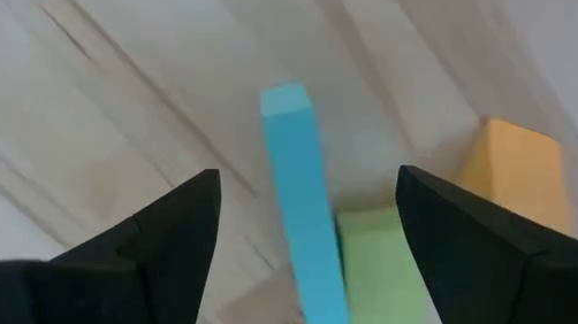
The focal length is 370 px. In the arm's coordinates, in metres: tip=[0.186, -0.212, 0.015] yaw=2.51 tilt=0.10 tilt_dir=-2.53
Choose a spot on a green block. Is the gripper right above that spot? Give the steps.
Green block: at (386, 286)
Spot straight below the gripper: (307, 170)
Error right in the picture ~ 0.035 m
Error up in the picture ~ -0.058 m
Picture right, in the arm's axes = (cos(yaw), sin(yaw)) = (cos(2.51), sin(2.51)) = (-0.807, 0.590)
Picture up, in the arm's axes = (-sin(yaw), cos(yaw)) = (-0.590, -0.807)
Move = error right * picture right + error up * picture up = 0.035 * (-0.807, 0.590) + (-0.058) * (-0.590, -0.807) = (0.006, 0.067) m
New position = tip + move = (0.186, -0.212) + (0.006, 0.067) = (0.192, -0.145) m
Length of the move = sqrt(0.006**2 + 0.067**2) = 0.067 m
Lined up (within 0.02 m)? 0.067 >= 0.02, so no
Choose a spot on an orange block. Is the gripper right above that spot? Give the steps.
Orange block: at (511, 174)
Spot straight below the gripper: (307, 170)
Error right in the picture ~ 0.074 m
Error up in the picture ~ -0.006 m
Picture right, in the arm's axes = (cos(yaw), sin(yaw)) = (cos(2.51), sin(2.51)) = (-0.807, 0.590)
Picture up, in the arm's axes = (-sin(yaw), cos(yaw)) = (-0.590, -0.807)
Move = error right * picture right + error up * picture up = 0.074 * (-0.807, 0.590) + (-0.006) * (-0.590, -0.807) = (-0.056, 0.049) m
New position = tip + move = (0.186, -0.212) + (-0.056, 0.049) = (0.130, -0.163) m
Length of the move = sqrt((-0.056)**2 + 0.049**2) = 0.074 m
Lined up (within 0.02 m)? 0.074 >= 0.02, so no
